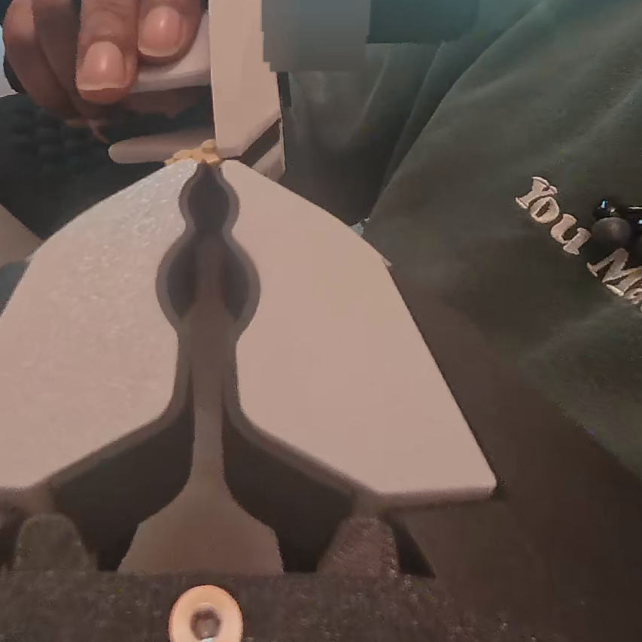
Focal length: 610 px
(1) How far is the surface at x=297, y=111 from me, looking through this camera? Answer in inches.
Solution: 16.7
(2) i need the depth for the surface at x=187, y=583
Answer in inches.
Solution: 2.2
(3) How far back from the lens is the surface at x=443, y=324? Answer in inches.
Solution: 3.6
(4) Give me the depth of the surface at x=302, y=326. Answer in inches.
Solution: 3.4
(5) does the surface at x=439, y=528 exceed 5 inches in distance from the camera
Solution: no
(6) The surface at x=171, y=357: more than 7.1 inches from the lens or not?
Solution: no
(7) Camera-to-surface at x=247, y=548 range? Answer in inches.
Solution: 9.3
